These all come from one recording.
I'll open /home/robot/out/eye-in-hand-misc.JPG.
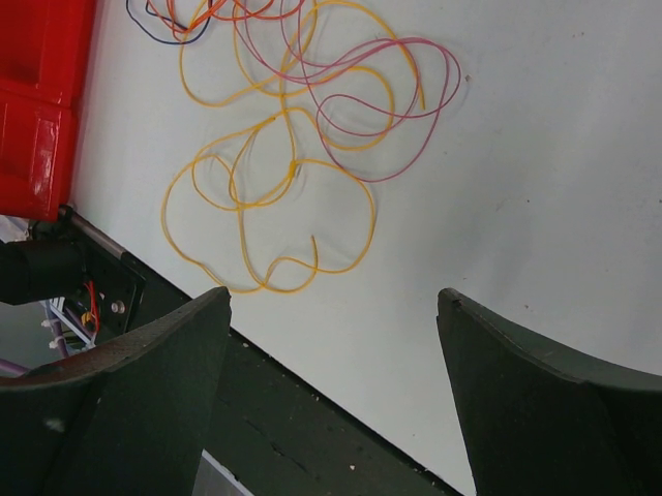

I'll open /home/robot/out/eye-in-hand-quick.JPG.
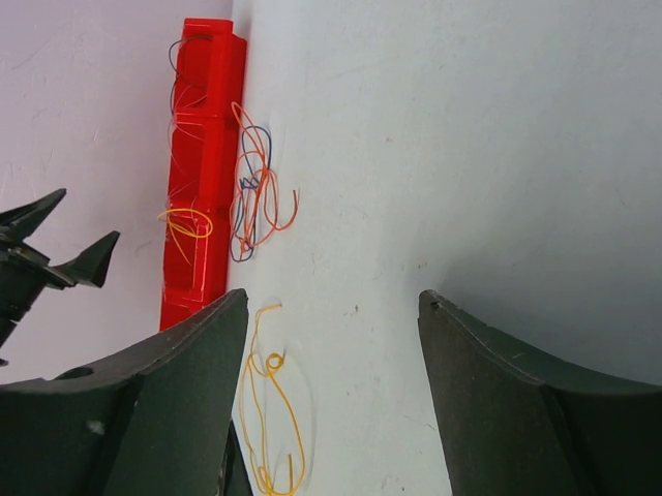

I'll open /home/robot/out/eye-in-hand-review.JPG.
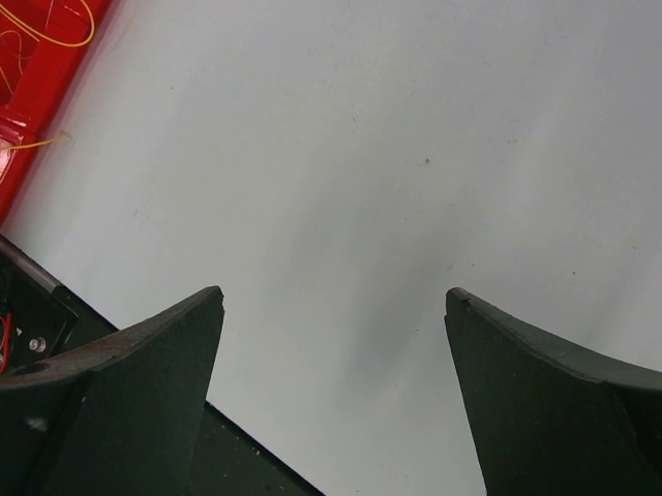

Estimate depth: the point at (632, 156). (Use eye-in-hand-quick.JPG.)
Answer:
~0.093 m.
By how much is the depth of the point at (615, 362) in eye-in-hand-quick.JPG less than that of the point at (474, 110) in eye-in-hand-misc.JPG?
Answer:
0.154 m.
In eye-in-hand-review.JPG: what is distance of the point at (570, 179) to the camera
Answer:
~0.271 m.
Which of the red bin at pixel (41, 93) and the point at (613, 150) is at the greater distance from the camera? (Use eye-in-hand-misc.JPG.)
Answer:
The red bin at pixel (41, 93).
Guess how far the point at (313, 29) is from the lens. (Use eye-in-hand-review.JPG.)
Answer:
~0.349 m.
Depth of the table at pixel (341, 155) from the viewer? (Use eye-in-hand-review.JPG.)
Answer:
~0.321 m.
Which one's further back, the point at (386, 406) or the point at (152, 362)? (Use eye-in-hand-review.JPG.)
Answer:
The point at (386, 406).
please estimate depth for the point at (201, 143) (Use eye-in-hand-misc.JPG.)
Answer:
~0.352 m.
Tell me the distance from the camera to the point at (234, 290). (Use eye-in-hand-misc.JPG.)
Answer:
~0.347 m.
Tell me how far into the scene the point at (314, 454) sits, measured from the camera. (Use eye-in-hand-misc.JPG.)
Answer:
~0.320 m.
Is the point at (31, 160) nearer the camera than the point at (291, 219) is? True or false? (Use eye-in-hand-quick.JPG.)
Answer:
False.
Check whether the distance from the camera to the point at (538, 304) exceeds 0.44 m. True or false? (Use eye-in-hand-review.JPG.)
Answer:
False.
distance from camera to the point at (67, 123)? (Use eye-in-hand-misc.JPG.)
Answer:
~0.403 m.
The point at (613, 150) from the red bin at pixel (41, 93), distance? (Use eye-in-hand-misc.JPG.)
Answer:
~0.471 m.
